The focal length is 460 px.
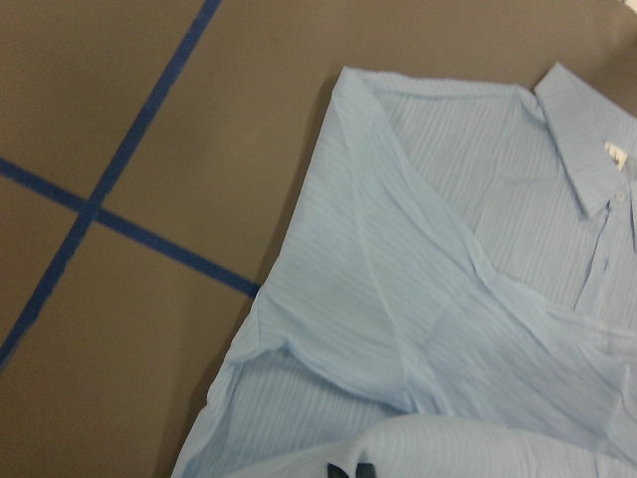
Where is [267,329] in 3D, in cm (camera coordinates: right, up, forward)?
(-3.6, -6.0, 31.8)

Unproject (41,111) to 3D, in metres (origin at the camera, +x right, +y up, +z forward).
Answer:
(-0.181, 0.085, 0.300)

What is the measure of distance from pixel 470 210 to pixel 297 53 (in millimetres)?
186

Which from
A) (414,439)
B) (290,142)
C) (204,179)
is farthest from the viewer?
(290,142)

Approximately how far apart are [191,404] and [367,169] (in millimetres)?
209

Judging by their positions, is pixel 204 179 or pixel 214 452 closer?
pixel 214 452

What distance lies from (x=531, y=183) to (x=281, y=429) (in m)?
0.288

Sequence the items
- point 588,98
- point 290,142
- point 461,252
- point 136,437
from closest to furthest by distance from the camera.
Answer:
point 136,437 → point 290,142 → point 461,252 → point 588,98

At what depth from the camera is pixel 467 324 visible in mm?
362

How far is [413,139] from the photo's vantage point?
37.3 cm

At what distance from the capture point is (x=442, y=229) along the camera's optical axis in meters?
0.370

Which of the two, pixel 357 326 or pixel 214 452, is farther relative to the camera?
pixel 357 326

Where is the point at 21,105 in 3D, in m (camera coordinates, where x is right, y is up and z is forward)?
(-0.192, 0.088, 0.297)

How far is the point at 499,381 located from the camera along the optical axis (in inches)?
14.27

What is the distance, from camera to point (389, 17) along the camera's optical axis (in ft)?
1.259

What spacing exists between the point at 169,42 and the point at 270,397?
0.850 ft

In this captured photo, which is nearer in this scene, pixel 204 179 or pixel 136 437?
pixel 136 437

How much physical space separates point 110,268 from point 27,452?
11.8 cm

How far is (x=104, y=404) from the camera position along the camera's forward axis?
288 millimetres

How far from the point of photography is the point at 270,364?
316 mm

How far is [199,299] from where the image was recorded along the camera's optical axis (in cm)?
31.1

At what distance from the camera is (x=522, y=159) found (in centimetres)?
40.1

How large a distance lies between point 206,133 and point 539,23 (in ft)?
1.071
